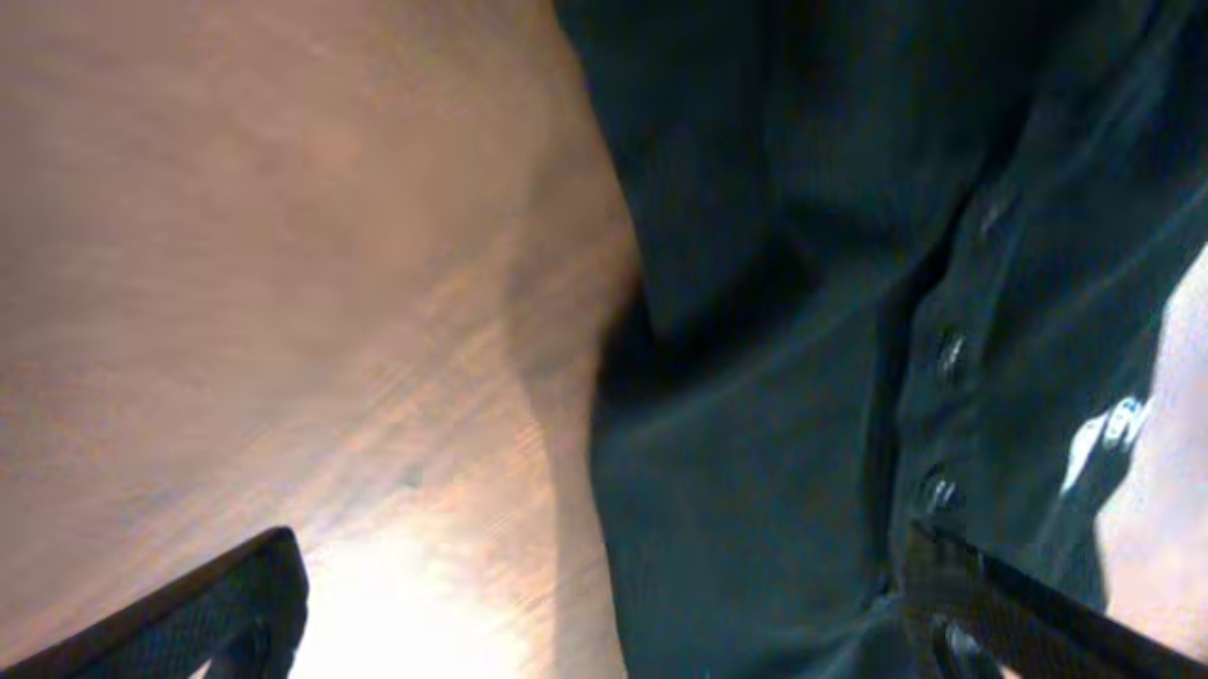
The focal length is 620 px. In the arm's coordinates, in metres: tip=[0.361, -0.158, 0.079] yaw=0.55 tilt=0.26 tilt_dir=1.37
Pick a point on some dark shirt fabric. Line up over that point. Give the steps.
Dark shirt fabric: at (912, 168)
Spot straight below the gripper: (548, 379)
Offset right in the image ~ 0.100 m
Offset up in the image ~ 0.061 m
Image right, in the arm's axes = (cos(yaw), sin(yaw)) = (cos(0.55), sin(0.55)) = (0.853, 0.523)
Image up, in the arm's axes = (-sin(yaw), cos(yaw)) = (-0.523, 0.853)
Move = offset right * image right + offset up * image up = 0.100 * (0.853, 0.523) + 0.061 * (-0.523, 0.853) = (0.053, 0.104) m
New position = tip + move = (0.361, -0.158) + (0.053, 0.104) = (0.414, -0.054) m
Length of the move = sqrt(0.053**2 + 0.104**2) = 0.117 m
Lined up before the move (within 0.02 m)? 0.117 >= 0.02, so no
